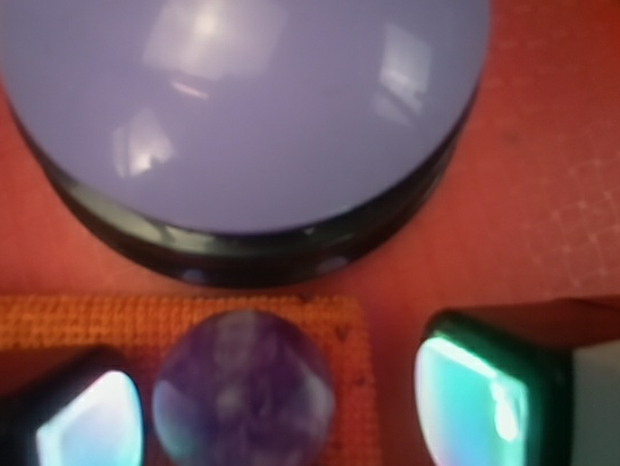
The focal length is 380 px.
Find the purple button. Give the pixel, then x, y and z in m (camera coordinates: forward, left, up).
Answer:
(240, 92), at (0.044, 0.008, 0.017)

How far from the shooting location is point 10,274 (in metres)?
0.071

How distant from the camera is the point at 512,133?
0.285 ft

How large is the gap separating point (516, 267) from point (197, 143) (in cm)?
7.4

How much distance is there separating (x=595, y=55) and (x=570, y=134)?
2.5 cm

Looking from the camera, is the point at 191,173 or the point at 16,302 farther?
the point at 16,302

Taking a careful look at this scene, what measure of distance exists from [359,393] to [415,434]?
2.1 cm

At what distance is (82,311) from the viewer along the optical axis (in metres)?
0.064

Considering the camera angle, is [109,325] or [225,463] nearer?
[225,463]

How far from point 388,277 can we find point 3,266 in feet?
0.266

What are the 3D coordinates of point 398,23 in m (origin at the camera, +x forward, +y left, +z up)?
(0.047, -0.011, 0.026)

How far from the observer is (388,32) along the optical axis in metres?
0.046

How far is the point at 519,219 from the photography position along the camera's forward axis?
0.085 metres

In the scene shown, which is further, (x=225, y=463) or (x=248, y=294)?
(x=248, y=294)

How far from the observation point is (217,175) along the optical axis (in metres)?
0.043

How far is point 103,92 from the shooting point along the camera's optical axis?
0.042 m

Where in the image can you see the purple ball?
(242,400)

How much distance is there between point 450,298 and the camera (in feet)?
0.266

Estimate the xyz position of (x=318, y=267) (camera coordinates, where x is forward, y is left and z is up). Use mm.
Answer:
(67, -2, -6)
